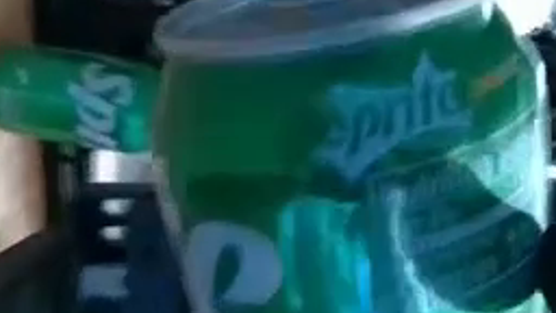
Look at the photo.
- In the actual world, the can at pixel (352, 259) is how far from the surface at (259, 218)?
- 1.3 cm.
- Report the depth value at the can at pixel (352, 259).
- 9.1 cm.
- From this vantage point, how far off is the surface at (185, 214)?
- 9.9 cm.
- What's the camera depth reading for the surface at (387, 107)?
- 8.8 cm.
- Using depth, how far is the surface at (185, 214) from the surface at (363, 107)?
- 2.9 cm.
